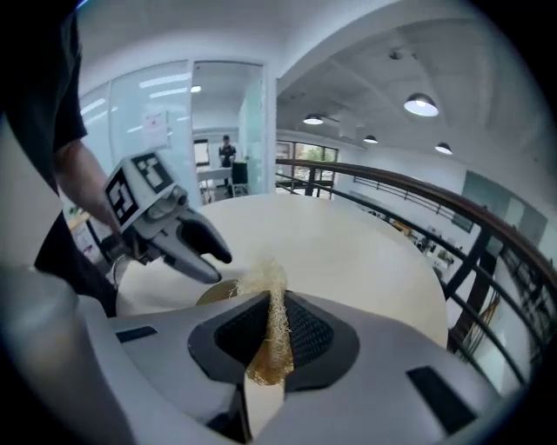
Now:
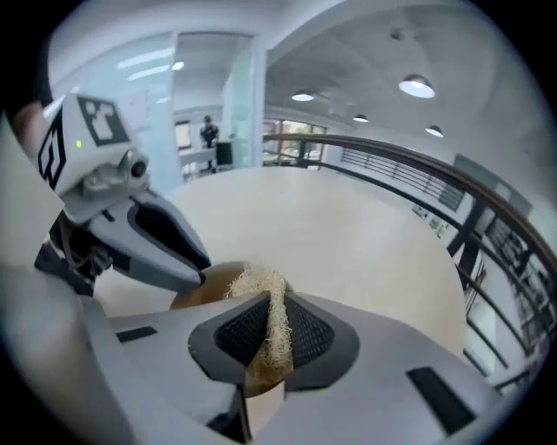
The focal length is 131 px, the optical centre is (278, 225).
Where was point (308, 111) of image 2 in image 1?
[319, 134]
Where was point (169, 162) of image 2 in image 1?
[188, 177]
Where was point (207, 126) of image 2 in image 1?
[225, 146]
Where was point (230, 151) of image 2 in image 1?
[245, 171]
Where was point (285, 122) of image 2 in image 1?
[297, 145]
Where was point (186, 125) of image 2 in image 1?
[204, 144]
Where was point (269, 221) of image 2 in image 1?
[272, 255]
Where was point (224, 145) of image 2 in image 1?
[240, 165]
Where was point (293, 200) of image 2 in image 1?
[296, 234]
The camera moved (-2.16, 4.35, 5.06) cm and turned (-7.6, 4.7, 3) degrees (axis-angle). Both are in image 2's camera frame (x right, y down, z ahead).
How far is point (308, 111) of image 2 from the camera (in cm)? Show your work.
Same point in image 1: (319, 134)
Lens distortion: too large to triangulate
Depth ≈ 331.5 cm
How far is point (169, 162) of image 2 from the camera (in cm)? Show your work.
Same point in image 1: (188, 177)
Lens distortion: too large to triangulate
Depth ≈ 106.5 cm
